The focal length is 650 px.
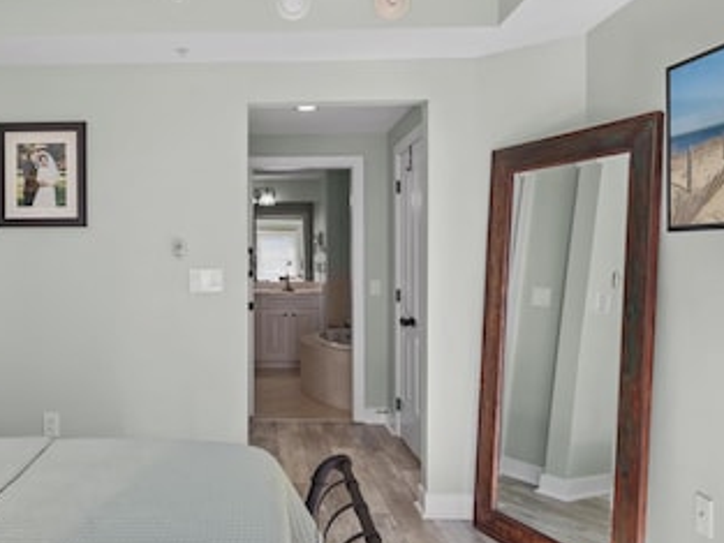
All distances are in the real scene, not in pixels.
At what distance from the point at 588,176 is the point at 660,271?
0.48 meters

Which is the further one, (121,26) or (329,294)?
(329,294)

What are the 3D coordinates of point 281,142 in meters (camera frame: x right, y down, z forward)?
(-0.66, -1.03, 5.07)

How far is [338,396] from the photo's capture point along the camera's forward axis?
18.7 ft

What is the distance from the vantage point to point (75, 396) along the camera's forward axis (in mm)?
3151

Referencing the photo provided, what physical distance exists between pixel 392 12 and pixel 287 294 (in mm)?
4886

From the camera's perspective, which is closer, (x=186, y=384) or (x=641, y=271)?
(x=641, y=271)

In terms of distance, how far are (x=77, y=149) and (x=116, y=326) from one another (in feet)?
3.10

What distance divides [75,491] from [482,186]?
2.47 metres

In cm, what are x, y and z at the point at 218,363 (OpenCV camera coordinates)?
(-75, 48, 328)

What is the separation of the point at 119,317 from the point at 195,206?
700mm

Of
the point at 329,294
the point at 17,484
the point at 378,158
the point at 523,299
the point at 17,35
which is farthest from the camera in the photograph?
the point at 329,294

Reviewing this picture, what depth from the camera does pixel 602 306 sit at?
2.85m

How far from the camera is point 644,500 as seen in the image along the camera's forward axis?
2.63 m

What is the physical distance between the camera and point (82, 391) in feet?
10.4

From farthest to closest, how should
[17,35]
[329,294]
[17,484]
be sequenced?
[329,294] → [17,35] → [17,484]

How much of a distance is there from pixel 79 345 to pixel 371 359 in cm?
261

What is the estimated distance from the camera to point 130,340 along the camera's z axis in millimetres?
3201

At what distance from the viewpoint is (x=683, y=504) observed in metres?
2.56

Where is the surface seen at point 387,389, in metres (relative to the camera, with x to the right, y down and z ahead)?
(0.15, 0.92, 5.28)

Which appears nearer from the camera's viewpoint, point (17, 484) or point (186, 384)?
point (17, 484)

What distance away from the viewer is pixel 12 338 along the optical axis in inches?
122

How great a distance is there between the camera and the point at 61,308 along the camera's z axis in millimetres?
3134
